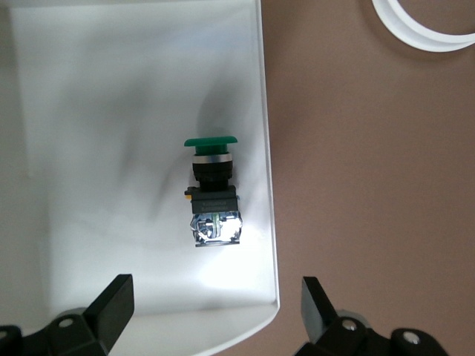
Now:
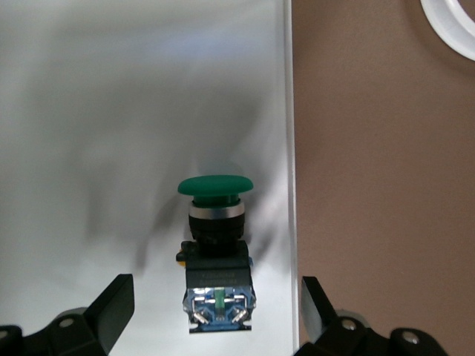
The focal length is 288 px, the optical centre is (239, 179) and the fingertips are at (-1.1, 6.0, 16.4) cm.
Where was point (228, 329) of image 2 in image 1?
[223, 243]
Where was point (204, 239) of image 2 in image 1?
[203, 178]
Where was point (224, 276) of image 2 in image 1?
[219, 204]
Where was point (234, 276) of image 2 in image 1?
[226, 204]
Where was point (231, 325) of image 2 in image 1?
[224, 240]
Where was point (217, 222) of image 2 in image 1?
[213, 165]
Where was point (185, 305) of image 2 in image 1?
[192, 226]
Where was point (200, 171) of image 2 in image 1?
[199, 134]
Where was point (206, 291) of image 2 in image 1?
[206, 215]
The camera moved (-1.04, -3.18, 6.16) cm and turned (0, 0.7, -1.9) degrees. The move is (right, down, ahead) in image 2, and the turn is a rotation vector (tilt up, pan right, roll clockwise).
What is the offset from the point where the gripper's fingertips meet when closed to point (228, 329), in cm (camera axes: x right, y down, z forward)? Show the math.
Match in image 1: (223, 243)
Lens distortion: small
Without the rotation = (223, 243) rotated by (0, -0.7, 1.9) degrees = (217, 242)
Disparity in y = 242 - 329 = -87 px
Pixels from centre = 242 - 179 = 63 px
Depth = (focal length · move down - pixels from centre · move ahead) / disparity = (288 · (-3.18) - 63 · 6.16) / (-87) = (-915.84 - 388.08) / (-87) = -1303.92 / (-87) = 15.0 cm
Right of the camera ≈ -0.5 cm
Down from the camera ≈ 8.0 cm
Offset = (right, down, depth) - fingertips = (-0.5, 8.0, 15.0) - (-1.1, 6.0, 16.4) = (0.6, 2.0, -1.4) cm
If I closed now, would that point be between the fingertips? maybe
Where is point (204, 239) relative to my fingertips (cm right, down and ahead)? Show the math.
Match in image 1: (203, 178)
Lens distortion: small
Without the rotation = (203, 178) rotated by (0, -0.7, 1.9) degrees = (199, 177)
Disparity in y = 177 - 239 = -62 px
Pixels from centre = 177 - 179 = -2 px
Depth = (focal length · move down - pixels from centre · move ahead) / disparity = (288 · (-3.18) - (-2) · 6.16) / (-62) = (-915.84 - (-12.32)) / (-62) = -903.52 / (-62) = 14.6 cm
Right of the camera = (x - centre x) · depth / focal length = (204 - 239) · 14.6 / 288 = -1.8 cm
Down from the camera = (y - centre y) · depth / focal length = (239 - 179) · 14.6 / 288 = 3.0 cm
Offset = (right, down, depth) - fingertips = (-1.8, 3.0, 14.6) - (-1.1, 6.0, 16.4) = (-0.7, -3.0, -1.8) cm
If I closed now, would that point be between the fingertips? no
